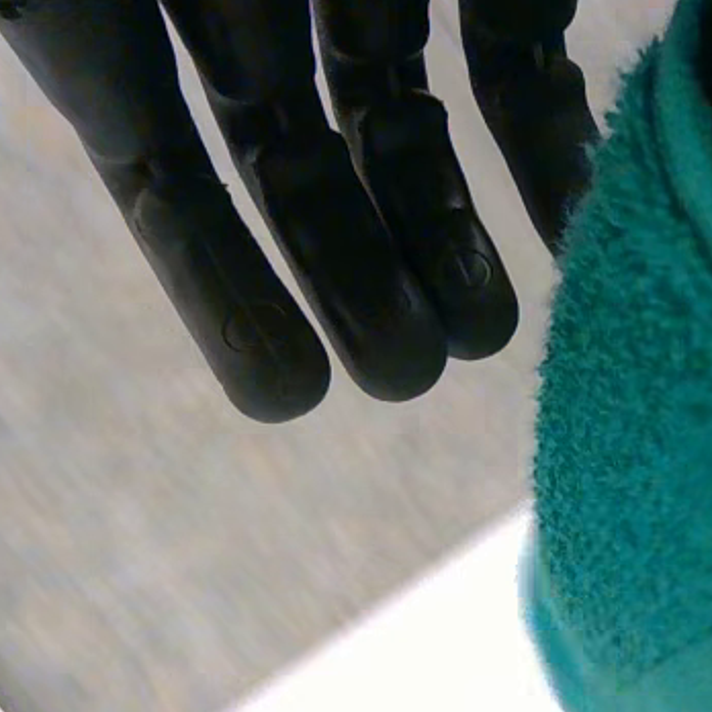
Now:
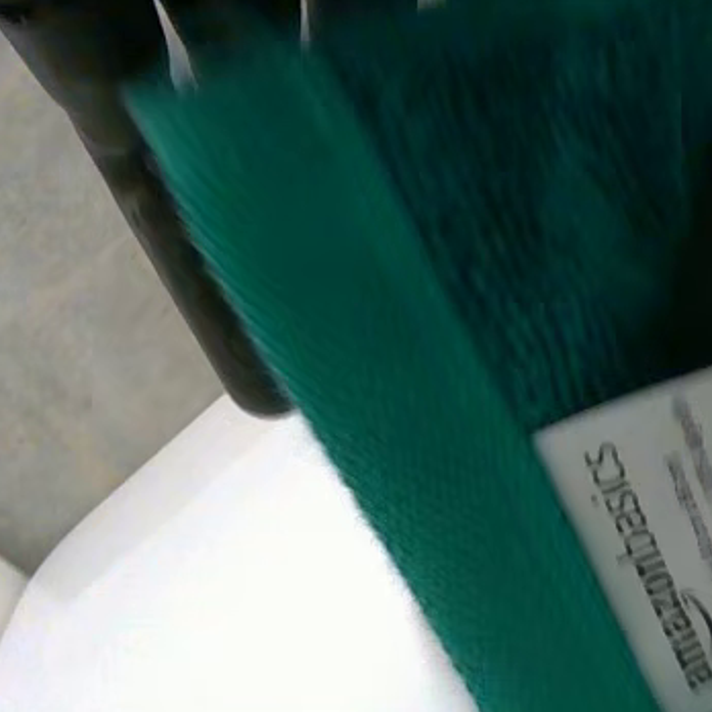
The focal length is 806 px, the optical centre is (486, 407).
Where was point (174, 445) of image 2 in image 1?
[250, 706]
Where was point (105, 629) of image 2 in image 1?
out of view
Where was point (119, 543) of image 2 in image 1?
out of view
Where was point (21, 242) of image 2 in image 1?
[160, 516]
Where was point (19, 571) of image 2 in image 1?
out of view
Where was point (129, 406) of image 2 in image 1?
[217, 664]
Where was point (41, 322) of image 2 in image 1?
[160, 583]
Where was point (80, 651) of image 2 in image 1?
out of view
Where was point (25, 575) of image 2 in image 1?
out of view
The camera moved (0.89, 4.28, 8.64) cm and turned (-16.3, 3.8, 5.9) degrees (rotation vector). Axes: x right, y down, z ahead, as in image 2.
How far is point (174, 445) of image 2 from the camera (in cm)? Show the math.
Match in image 1: (250, 706)
Lens distortion: small
With the camera's turn undone = (250, 706) rotated by (16.3, -3.8, -5.9) degrees = (227, 492)
Disparity in x = 227 - 174 = 53 px
Pixels from centre = 227 - 486 = -259 px
Depth = (focal length * move right - pixels from centre * move ahead) / disparity = (806 * 0.89 - (-259) * 8.64) / 53 = (717.34 - (-2237.76)) / 53 = 2955.1 / 53 = 55.8 cm
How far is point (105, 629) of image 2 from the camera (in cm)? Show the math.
Match in image 1: out of view, so can't triangulate
Estimated depth: about 38.1 cm
